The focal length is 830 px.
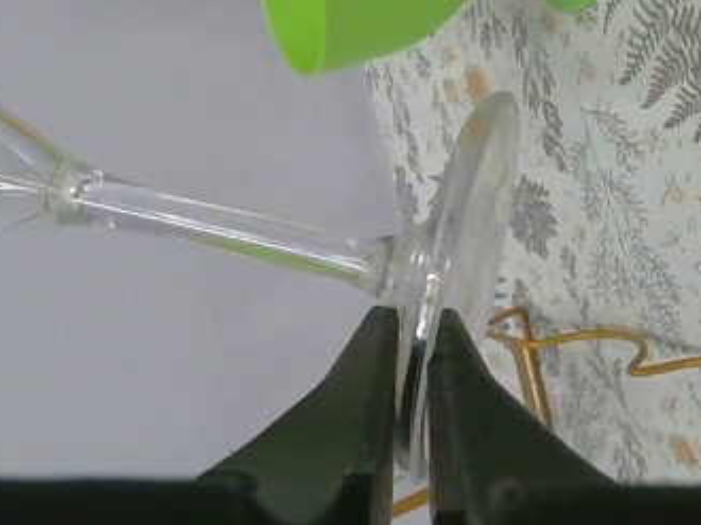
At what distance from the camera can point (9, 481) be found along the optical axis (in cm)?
3.7

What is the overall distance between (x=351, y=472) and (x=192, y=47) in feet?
2.17

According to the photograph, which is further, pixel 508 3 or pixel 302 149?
pixel 302 149

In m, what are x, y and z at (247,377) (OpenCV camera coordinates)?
(-0.088, 0.098, 0.736)

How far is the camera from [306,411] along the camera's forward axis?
9.7cm

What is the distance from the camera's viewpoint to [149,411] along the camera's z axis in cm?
70.7

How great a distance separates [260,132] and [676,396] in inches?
16.21

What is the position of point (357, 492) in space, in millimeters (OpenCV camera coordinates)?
(1, 19, 70)

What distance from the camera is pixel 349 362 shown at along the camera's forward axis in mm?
112

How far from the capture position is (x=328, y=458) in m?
0.08

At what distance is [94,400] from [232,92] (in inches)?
10.86

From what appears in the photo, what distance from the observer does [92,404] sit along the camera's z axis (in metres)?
0.69

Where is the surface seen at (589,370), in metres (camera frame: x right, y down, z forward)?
(0.163, 0.074, 0.555)

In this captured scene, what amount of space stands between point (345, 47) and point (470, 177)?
0.25m

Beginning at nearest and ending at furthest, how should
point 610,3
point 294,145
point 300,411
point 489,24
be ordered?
point 300,411 → point 610,3 → point 489,24 → point 294,145

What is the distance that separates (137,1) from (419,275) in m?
0.61

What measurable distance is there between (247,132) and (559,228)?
304 millimetres

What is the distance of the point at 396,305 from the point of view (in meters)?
0.14

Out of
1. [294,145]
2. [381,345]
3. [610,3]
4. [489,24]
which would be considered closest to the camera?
[381,345]

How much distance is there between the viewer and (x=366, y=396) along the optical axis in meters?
0.10

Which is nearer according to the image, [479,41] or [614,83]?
[614,83]

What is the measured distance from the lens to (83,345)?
0.68 m
